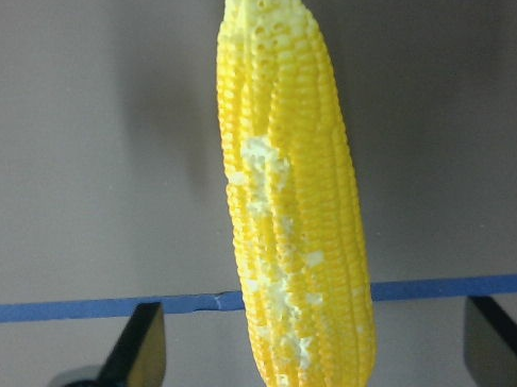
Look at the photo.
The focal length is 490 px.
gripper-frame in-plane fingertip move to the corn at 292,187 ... Left 1 cm, up 4 cm.
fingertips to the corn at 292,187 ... 4 cm.
